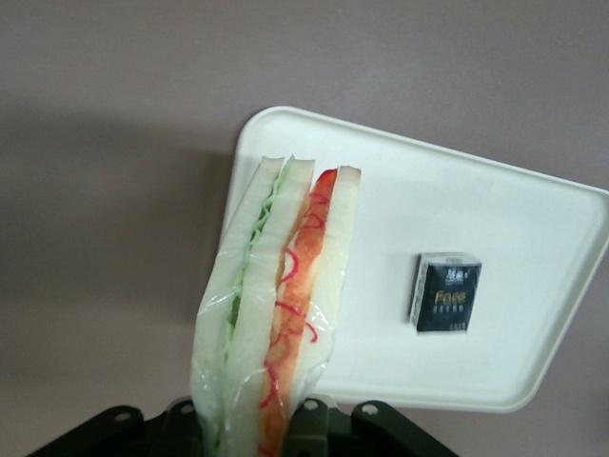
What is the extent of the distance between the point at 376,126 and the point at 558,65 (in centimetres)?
16.9

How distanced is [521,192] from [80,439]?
0.376m

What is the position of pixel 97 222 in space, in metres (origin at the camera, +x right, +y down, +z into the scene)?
(-0.168, -0.009, 0.295)

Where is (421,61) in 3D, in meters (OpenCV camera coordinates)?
(0.092, -0.139, 0.298)

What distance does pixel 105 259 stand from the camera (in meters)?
0.305

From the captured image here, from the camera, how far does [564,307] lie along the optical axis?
401 millimetres

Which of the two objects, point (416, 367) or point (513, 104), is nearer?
point (513, 104)

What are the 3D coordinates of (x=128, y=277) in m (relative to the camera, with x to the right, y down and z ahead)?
(-0.152, 0.038, 0.313)

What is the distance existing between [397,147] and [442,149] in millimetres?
40

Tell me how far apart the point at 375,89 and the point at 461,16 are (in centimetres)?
8.8

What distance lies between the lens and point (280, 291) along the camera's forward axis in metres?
0.123

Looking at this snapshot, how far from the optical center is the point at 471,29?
296mm

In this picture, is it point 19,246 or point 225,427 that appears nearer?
point 225,427

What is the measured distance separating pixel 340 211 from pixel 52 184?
24.8cm

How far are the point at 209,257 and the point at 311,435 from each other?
24.2cm

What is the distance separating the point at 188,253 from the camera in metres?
0.315

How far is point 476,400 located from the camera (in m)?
0.422

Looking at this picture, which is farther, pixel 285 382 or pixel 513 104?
pixel 513 104

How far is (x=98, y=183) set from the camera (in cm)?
28.6

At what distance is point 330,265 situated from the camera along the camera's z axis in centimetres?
13.5

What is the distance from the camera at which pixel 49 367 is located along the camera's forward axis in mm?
326

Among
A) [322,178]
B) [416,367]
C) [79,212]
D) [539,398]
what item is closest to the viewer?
[322,178]

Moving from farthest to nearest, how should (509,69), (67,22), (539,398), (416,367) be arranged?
(539,398), (416,367), (509,69), (67,22)
